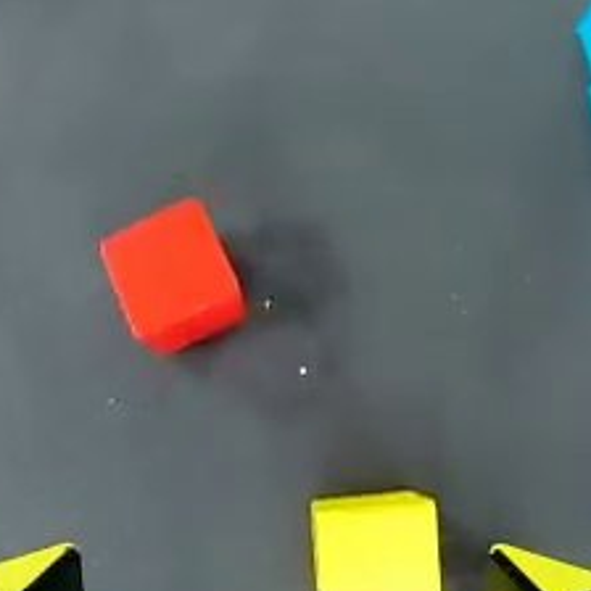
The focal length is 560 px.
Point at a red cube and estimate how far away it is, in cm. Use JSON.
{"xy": [167, 265], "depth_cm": 14.0}
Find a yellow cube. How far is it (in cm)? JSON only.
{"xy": [373, 542], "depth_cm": 12.8}
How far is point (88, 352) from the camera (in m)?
0.167
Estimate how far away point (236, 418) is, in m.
0.164
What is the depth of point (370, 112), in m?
0.182
